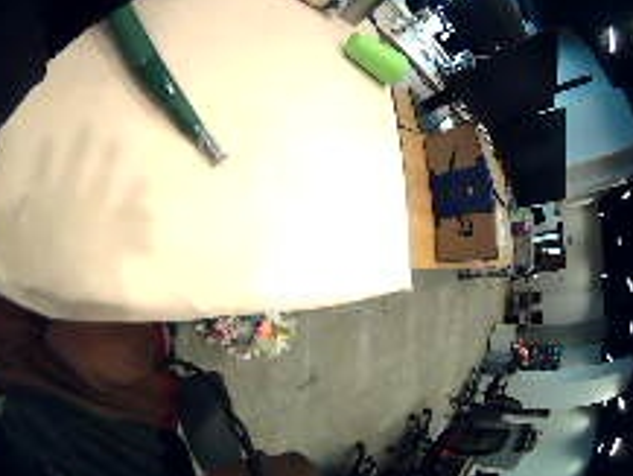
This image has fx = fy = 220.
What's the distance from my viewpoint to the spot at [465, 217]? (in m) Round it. 0.54 meters
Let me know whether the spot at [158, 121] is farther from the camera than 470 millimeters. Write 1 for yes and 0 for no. 0
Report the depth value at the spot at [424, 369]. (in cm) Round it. 198 centimeters
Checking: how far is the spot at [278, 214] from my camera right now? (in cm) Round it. 27 centimeters
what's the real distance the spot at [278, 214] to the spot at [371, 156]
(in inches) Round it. 9 inches
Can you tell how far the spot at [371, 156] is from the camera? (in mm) 401 millimeters
